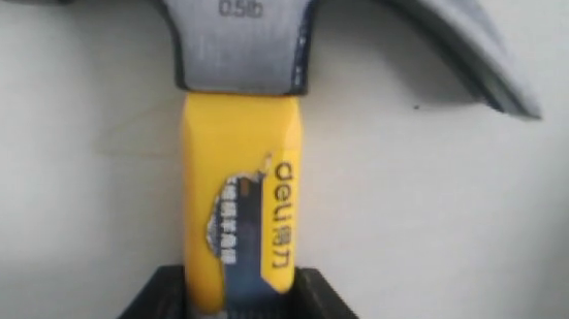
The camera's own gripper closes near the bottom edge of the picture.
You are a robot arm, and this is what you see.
Query: If the end effector wanted to touch the hammer, how should it shift along each of its own axes? I need it in cm. Answer in a sentence.
Result: To bring the fingertips to the hammer, the gripper must move 0.2 cm to the left, 6.8 cm up and 1.3 cm back.
